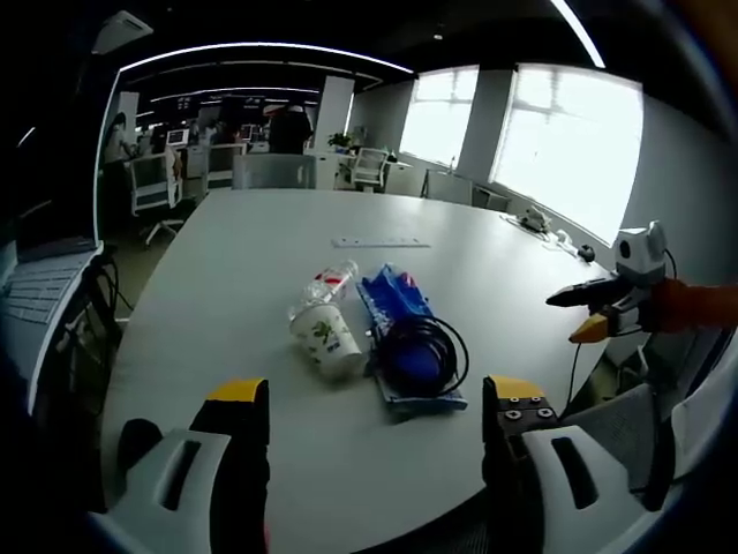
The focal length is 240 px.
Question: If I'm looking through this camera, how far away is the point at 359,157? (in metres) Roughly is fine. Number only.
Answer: 3.1

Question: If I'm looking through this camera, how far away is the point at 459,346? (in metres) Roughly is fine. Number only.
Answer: 0.4

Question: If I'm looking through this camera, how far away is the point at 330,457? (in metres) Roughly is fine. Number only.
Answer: 0.2

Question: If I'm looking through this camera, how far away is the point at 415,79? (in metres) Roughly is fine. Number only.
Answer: 3.7

